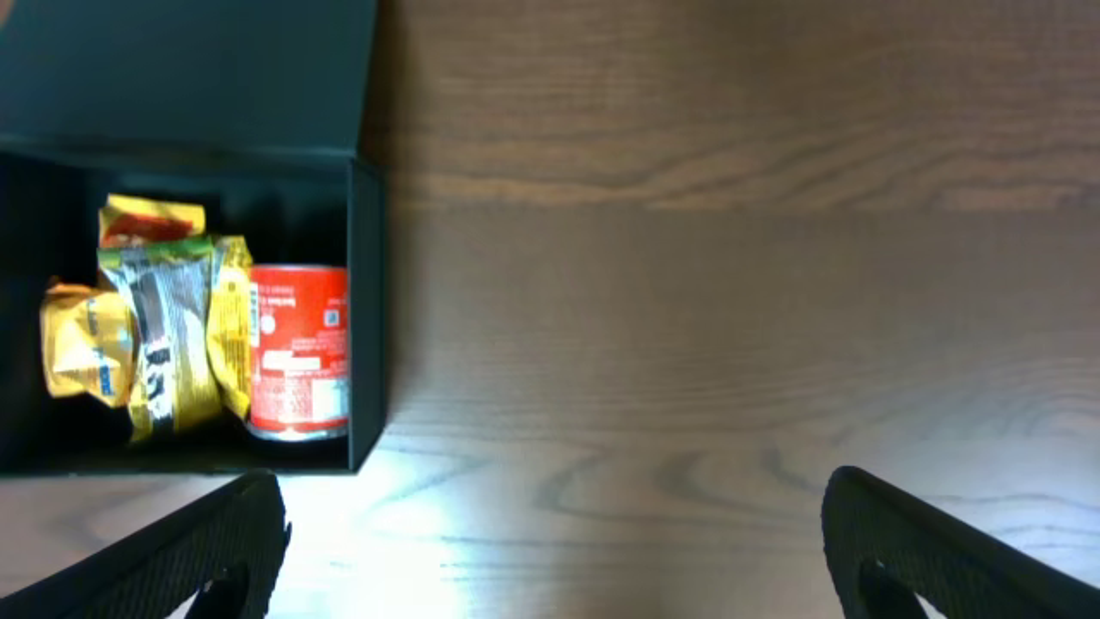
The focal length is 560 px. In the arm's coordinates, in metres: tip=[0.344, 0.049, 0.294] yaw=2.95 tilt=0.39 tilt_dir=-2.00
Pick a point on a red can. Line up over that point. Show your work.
Red can: pixel (299, 293)
Where the gripper would land: (506, 333)
Offset right in the image ≈ -0.120 m
Offset up in the image ≈ 0.031 m
Image right, in the arm's axes = (cos(yaw), sin(yaw)) = (cos(2.95), sin(2.95)) = (-0.982, 0.190)
Image up, in the arm's axes = (-sin(yaw), cos(yaw)) = (-0.190, -0.982)
Move = offset right · image right + offset up · image up = -0.120 · (-0.982, 0.190) + 0.031 · (-0.190, -0.982) = (0.112, -0.053) m
New position = tip + move = (0.344, 0.049) + (0.112, -0.053) = (0.456, -0.004) m
Length of the move = √(0.112² + (-0.053)²) = 0.124 m
Already lined up (within 0.02 m)? 0.124 ≥ 0.02, so no
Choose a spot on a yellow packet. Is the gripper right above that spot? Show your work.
Yellow packet: pixel (86, 312)
Where the gripper would land: (506, 333)
Offset right in the image ≈ -0.241 m
Offset up in the image ≈ 0.019 m
Image right, in the arm's axes = (cos(yaw), sin(yaw)) = (cos(2.95), sin(2.95)) = (-0.982, 0.190)
Image up, in the arm's axes = (-sin(yaw), cos(yaw)) = (-0.190, -0.982)
Move = offset right · image right + offset up · image up = -0.241 · (-0.982, 0.190) + 0.019 · (-0.190, -0.982) = (0.233, -0.064) m
New position = tip + move = (0.344, 0.049) + (0.233, -0.064) = (0.577, -0.015) m
Length of the move = √(0.233² + (-0.064)²) = 0.242 m
Lined up (within 0.02 m)? 0.242 ≥ 0.02, so no
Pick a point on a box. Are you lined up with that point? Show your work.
Box: pixel (177, 100)
Where the gripper would land: (506, 333)
Offset right in the image ≈ -0.177 m
Offset up in the image ≈ 0.135 m
Image right, in the arm's axes = (cos(yaw), sin(yaw)) = (cos(2.95), sin(2.95)) = (-0.982, 0.190)
Image up, in the arm's axes = (-sin(yaw), cos(yaw)) = (-0.190, -0.982)
Move = offset right · image right + offset up · image up = -0.177 · (-0.982, 0.190) + 0.135 · (-0.190, -0.982) = (0.148, -0.166) m
New position = tip + move = (0.344, 0.049) + (0.148, -0.166) = (0.492, -0.117) m
Length of the move = √(0.148² + (-0.166)²) = 0.222 m
Lined up (within 0.02 m)? 0.222 ≥ 0.02, so no
